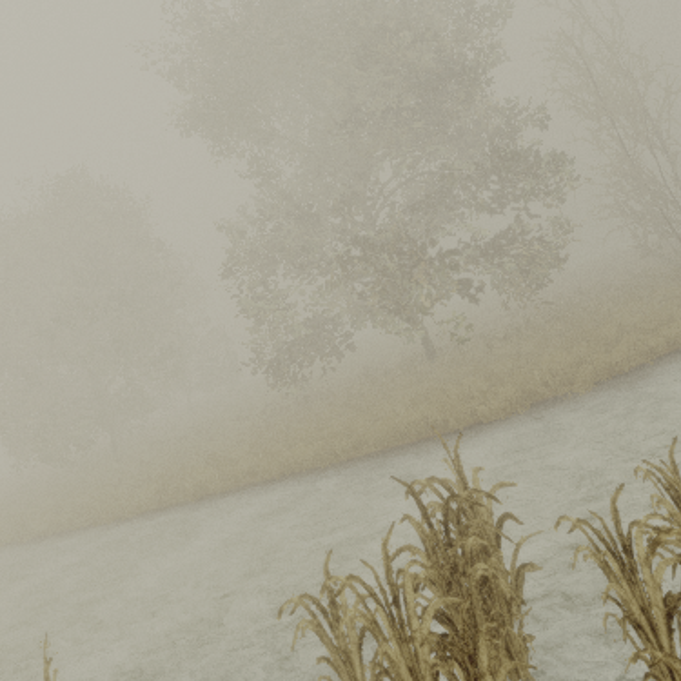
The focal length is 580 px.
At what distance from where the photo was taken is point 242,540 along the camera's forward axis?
1192 cm

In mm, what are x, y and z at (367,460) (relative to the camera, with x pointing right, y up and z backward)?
(495, -2629, -14204)

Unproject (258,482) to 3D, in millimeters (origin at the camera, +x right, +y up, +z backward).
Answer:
(-2221, -3557, -15642)

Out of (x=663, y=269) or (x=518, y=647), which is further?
(x=663, y=269)

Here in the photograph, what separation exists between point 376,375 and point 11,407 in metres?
17.4

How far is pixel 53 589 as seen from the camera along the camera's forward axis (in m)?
12.9

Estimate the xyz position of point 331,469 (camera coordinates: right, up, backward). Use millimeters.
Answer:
(-336, -2925, -14499)

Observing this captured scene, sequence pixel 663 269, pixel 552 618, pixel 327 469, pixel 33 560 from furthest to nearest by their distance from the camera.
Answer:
pixel 663 269 → pixel 33 560 → pixel 327 469 → pixel 552 618

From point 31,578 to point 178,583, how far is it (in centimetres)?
600

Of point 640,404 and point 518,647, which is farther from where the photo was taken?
point 640,404

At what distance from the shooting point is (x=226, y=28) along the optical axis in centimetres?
1801

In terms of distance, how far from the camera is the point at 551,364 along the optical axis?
15425 mm

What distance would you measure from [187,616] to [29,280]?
23.4 meters

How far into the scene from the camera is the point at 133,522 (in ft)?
52.9

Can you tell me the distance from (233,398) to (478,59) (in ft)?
90.9

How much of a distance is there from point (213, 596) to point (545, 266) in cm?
1582

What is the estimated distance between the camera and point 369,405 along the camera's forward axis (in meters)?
19.3

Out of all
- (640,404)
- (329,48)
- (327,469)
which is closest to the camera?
(640,404)

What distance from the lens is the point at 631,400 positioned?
40.3 ft

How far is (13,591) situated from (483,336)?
1730 cm

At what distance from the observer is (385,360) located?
2941 cm

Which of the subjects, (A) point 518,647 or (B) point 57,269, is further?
(B) point 57,269

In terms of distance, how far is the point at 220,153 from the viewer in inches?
886
